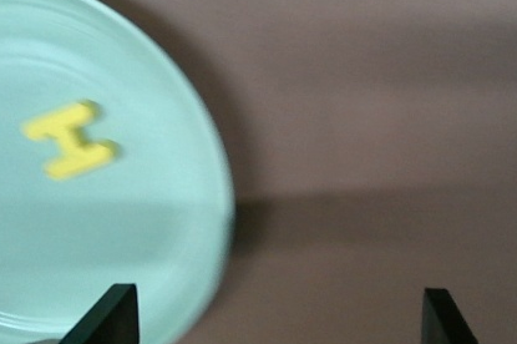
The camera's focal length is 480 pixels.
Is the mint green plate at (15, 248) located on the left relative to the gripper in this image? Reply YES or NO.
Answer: YES
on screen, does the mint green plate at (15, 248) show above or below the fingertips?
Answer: above
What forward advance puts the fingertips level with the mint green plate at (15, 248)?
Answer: 3.0 inches
